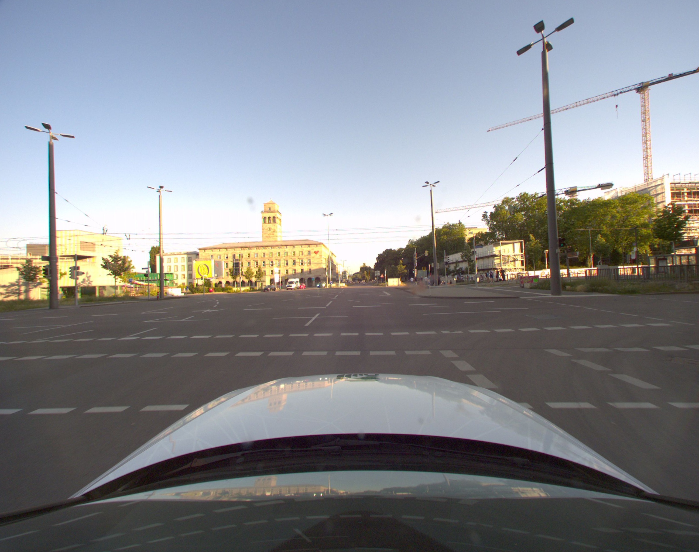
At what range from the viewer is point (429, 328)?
757cm

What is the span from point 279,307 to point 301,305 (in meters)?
1.26

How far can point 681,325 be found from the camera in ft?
22.1

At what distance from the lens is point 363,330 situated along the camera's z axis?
7.57m

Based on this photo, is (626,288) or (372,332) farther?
(626,288)

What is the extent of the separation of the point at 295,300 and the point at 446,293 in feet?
36.0

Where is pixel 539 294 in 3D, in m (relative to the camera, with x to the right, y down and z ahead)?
(10.92, 1.15, 15.43)

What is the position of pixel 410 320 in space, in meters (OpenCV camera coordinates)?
(1.93, 1.55, 9.02)

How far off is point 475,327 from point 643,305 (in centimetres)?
811

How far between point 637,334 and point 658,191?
85.5 meters

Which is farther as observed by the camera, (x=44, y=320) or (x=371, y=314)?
(x=44, y=320)

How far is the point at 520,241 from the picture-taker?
66.0m

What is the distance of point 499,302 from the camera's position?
13.0 m

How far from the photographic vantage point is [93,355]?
18.8 feet

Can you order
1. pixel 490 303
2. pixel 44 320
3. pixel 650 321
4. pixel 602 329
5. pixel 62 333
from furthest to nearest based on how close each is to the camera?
1. pixel 44 320
2. pixel 490 303
3. pixel 62 333
4. pixel 650 321
5. pixel 602 329

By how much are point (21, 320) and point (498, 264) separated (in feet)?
218

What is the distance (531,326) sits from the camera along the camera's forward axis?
288 inches

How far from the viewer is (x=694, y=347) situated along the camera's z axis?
199 inches

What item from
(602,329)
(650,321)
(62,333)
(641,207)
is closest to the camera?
(602,329)

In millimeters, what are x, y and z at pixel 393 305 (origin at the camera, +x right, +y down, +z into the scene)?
(2038, 1599, 13818)

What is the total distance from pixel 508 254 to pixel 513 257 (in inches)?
41.9

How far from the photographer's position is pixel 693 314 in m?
8.21

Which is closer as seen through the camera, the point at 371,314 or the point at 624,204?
the point at 371,314
